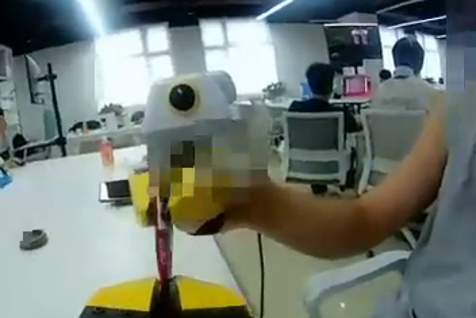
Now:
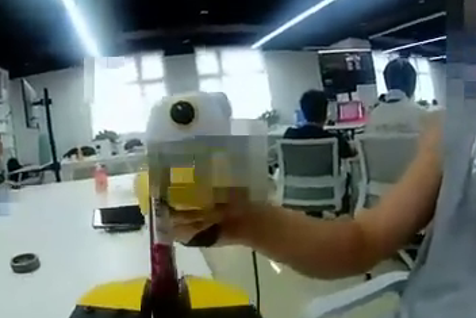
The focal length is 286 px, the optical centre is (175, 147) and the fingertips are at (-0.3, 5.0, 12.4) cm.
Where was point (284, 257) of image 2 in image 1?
[287, 239]
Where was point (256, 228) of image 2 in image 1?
[259, 211]
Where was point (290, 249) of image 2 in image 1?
[293, 230]
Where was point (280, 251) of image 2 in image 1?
[284, 232]
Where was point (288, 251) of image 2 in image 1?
[292, 231]
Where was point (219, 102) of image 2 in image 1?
[221, 83]
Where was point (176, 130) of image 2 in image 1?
[175, 116]
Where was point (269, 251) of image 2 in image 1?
[273, 233]
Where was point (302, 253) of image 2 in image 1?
[305, 233]
